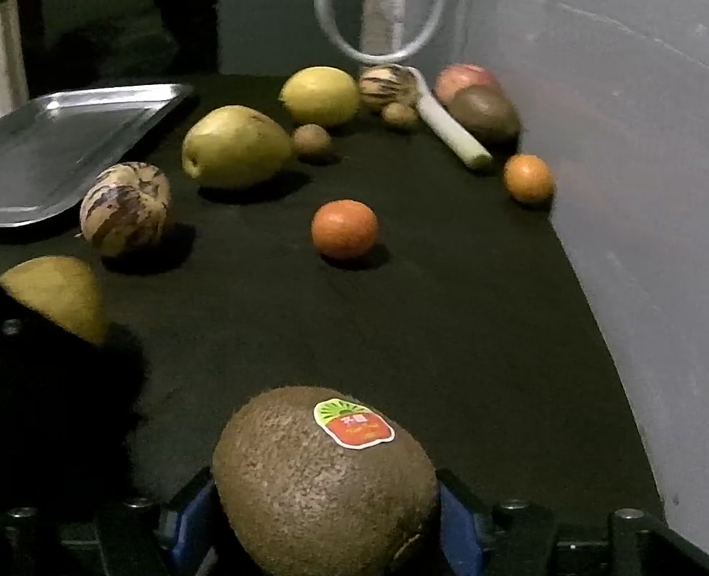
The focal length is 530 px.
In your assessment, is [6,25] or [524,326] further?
[6,25]

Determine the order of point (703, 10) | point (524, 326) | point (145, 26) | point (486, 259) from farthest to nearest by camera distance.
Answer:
point (145, 26) → point (486, 259) → point (524, 326) → point (703, 10)

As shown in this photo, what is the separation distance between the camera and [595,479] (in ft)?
0.591

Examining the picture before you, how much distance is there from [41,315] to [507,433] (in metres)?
0.166

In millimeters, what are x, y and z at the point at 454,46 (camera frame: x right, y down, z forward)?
(155, -374, 759)

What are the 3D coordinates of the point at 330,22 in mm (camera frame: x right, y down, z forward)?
(-28, -363, 670)

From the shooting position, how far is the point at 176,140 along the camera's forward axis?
0.415 metres

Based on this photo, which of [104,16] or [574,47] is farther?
[104,16]

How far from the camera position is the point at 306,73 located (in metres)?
0.418

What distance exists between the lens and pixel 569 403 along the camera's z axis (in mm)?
211

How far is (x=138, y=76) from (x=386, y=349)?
171.5 centimetres

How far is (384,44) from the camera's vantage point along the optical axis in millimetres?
806

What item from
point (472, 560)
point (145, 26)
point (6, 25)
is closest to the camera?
point (472, 560)

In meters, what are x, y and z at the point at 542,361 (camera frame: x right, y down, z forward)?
(0.085, 0.032, 0.231)

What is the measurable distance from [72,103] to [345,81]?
312 mm

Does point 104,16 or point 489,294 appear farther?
point 104,16

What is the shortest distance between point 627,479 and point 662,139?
0.481 ft

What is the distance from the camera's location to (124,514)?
0.086 meters

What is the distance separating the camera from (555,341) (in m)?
0.243

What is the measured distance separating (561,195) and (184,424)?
0.270 metres

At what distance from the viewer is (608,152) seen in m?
0.265

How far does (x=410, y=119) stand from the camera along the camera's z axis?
44.3cm

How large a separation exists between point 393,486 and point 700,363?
0.134 meters
